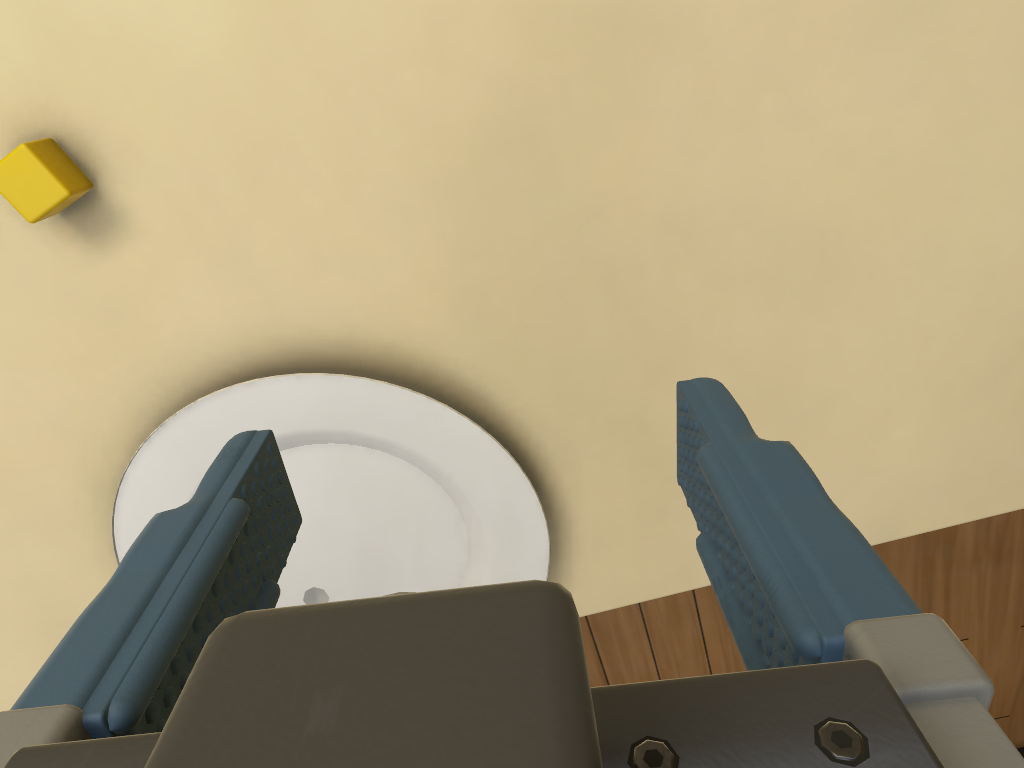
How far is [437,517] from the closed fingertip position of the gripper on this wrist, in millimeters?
253

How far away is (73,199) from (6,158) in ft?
0.092

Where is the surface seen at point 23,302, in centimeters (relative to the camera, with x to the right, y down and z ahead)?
(-24.8, -4.1, 32.7)

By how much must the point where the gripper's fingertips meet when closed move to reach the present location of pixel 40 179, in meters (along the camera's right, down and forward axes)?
(-0.197, -0.106, 0.123)

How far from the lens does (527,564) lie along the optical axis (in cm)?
40.4

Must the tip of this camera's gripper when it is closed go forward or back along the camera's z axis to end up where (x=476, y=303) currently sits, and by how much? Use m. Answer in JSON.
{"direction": "forward", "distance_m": 0.183}

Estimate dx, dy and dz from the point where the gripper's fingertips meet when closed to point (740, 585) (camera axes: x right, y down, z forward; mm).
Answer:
(48, 19, -43)

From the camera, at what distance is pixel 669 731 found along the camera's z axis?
6.4 centimetres

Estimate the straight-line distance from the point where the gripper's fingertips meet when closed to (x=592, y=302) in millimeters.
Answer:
201

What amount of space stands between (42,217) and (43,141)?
0.108ft

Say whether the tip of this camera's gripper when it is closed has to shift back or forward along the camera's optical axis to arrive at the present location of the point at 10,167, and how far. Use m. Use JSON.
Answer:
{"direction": "forward", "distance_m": 0.120}

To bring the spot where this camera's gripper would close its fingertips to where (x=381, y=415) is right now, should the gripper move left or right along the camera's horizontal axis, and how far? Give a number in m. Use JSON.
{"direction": "left", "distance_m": 0.063}

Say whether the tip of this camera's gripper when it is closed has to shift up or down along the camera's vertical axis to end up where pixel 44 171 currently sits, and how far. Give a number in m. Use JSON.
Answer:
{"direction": "up", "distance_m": 0.109}

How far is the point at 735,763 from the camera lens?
0.060 meters

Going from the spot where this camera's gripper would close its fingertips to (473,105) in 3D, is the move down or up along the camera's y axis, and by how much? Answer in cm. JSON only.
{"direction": "up", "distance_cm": 14.5}

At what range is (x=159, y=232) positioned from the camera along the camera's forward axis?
31.5 centimetres

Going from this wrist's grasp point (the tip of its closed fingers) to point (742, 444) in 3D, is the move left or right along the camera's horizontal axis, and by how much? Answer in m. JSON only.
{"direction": "right", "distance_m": 0.051}

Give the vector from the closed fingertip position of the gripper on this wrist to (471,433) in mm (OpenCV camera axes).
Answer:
(-15, 10, 199)

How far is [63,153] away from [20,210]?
1.26 inches

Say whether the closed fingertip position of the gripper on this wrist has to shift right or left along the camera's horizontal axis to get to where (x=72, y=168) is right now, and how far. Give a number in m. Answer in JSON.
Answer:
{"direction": "left", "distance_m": 0.193}
